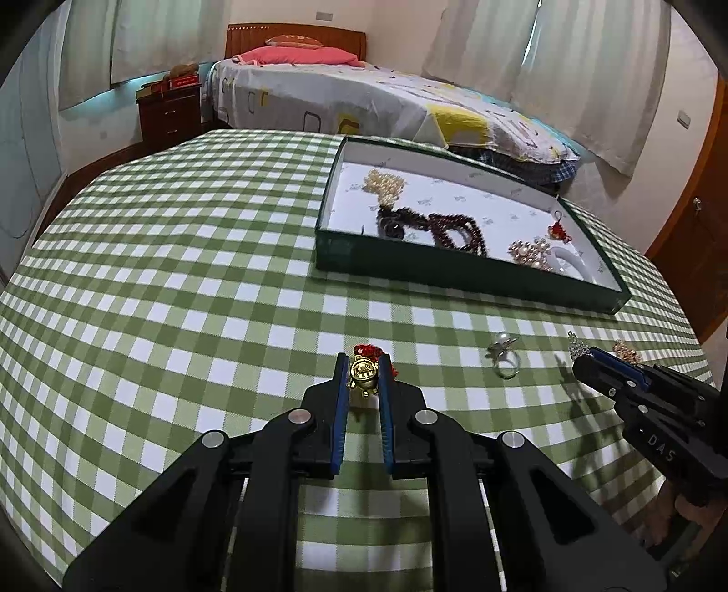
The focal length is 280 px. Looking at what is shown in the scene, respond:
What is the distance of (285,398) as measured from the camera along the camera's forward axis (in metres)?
0.130

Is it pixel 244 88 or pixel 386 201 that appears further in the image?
pixel 244 88

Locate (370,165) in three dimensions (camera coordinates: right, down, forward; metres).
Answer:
(0.006, -0.161, 0.327)

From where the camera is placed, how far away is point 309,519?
91 mm

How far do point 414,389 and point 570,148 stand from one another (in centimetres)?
181.3

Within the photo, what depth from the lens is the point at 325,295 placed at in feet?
0.586

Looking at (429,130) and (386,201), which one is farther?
(429,130)

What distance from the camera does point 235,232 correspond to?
206mm

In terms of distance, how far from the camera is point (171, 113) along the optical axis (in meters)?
1.224

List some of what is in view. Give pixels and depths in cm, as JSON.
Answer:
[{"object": "gold charm", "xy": [363, 375], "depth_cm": 12.0}]

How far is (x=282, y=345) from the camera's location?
0.149m

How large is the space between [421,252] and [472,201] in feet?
0.614

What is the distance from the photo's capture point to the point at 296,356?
0.481ft

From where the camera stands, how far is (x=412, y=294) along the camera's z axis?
19.2 centimetres

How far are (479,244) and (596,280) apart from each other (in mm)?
190

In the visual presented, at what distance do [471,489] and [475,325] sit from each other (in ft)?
0.481

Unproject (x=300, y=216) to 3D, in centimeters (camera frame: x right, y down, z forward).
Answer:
(-5.6, -6.7, 23.3)
